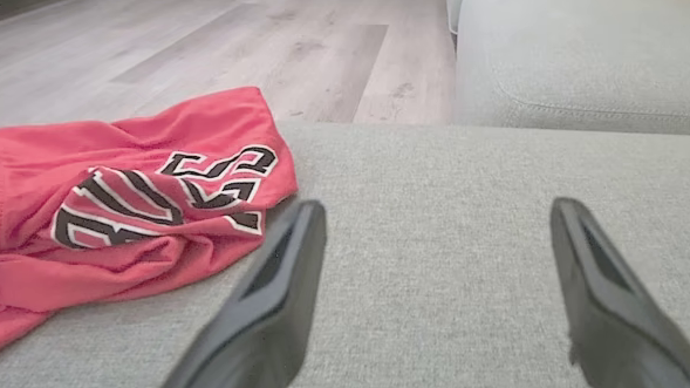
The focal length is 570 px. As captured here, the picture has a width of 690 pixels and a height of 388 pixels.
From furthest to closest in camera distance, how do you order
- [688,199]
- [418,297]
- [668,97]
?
[668,97] → [688,199] → [418,297]

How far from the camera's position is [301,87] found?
5.534ft

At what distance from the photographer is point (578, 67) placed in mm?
675

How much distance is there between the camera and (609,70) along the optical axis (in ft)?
2.178

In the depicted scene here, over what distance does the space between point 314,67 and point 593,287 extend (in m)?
1.822

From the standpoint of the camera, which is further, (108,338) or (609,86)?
(609,86)

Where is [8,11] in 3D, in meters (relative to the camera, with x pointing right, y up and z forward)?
(-1.373, 0.757, 2.528)

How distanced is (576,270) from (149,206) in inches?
9.48

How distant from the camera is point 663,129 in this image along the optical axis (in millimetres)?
609

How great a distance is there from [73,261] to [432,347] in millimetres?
166

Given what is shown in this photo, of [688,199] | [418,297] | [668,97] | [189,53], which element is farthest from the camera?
[189,53]

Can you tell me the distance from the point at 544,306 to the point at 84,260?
21.0 cm

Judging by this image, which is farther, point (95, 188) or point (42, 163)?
point (42, 163)

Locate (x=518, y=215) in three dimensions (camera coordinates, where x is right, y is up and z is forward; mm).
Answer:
(101, -12, 322)

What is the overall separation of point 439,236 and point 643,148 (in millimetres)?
213

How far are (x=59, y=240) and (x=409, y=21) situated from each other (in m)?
2.328

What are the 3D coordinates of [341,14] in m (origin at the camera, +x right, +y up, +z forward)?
(-0.011, 0.797, 2.542)

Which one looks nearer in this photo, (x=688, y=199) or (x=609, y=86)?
(x=688, y=199)

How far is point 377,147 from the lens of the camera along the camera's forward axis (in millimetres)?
427

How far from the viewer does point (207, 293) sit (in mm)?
280

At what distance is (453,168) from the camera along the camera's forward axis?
1.255ft

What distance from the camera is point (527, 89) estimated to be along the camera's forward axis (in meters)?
0.662

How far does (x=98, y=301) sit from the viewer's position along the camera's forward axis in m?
0.279
